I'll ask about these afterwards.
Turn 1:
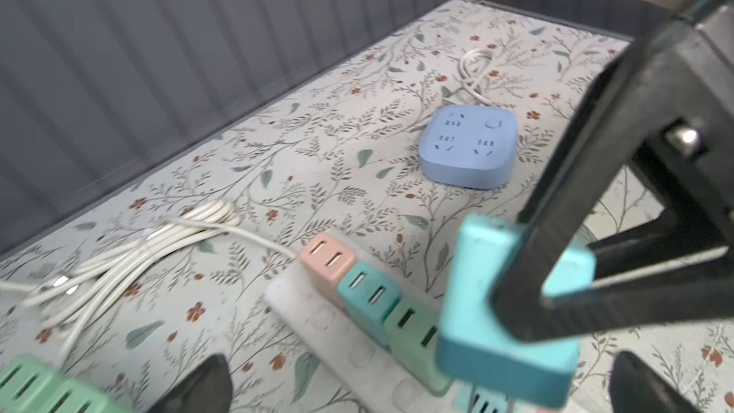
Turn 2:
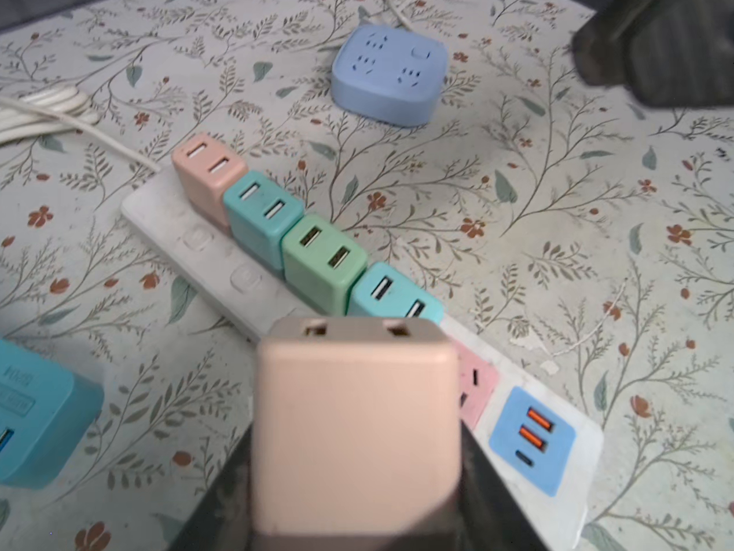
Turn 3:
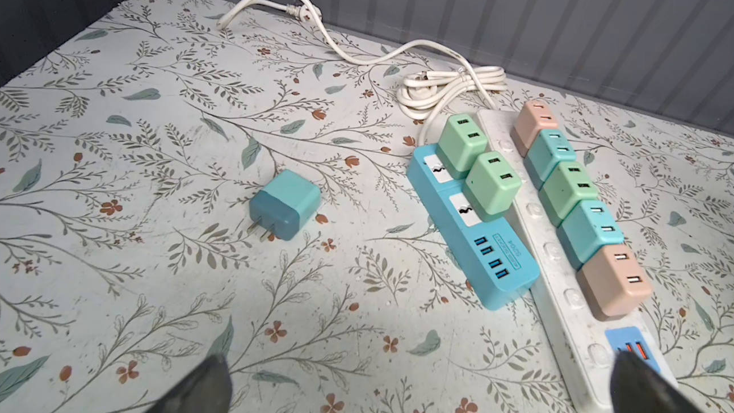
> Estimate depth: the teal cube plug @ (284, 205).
0.314 metres
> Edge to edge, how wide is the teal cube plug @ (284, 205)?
0.045 metres
